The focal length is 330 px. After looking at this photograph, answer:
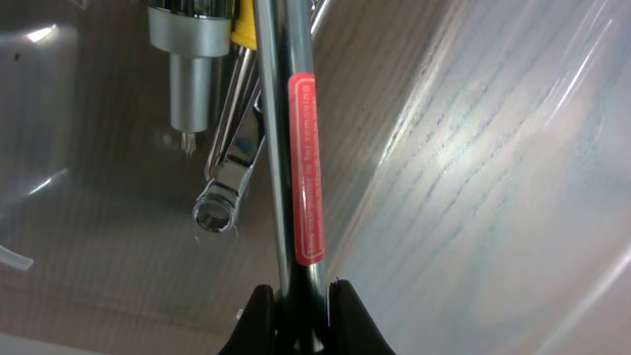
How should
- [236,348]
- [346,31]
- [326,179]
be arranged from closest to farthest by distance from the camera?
[236,348] < [346,31] < [326,179]

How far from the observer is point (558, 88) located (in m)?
0.122

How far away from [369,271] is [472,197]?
0.181 ft

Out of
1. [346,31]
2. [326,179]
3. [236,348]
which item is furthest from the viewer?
[326,179]

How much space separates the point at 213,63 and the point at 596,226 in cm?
17.3

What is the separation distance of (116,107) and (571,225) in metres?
0.192

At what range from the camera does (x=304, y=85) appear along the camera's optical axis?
0.070m

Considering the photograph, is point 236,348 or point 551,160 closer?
point 236,348

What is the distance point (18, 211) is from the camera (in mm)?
132

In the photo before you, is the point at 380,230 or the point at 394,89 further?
the point at 380,230

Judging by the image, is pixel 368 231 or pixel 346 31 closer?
pixel 346 31

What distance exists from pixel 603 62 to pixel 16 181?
0.223m

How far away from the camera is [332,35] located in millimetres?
112

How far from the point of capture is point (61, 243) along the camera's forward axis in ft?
0.454

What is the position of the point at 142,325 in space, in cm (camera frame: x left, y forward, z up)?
(8.3, 15.8, -7.1)

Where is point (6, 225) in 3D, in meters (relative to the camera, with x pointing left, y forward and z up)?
(0.126, 0.134, -0.020)

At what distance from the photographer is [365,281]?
153 mm

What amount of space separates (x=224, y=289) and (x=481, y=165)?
0.403 ft

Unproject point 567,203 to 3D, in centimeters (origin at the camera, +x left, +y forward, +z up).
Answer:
(-10.9, 14.1, -1.1)

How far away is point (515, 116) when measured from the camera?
0.125 meters

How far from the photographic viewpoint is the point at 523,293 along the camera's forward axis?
0.159 meters

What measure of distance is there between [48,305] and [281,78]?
6.44 inches

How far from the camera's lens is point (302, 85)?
0.070 m
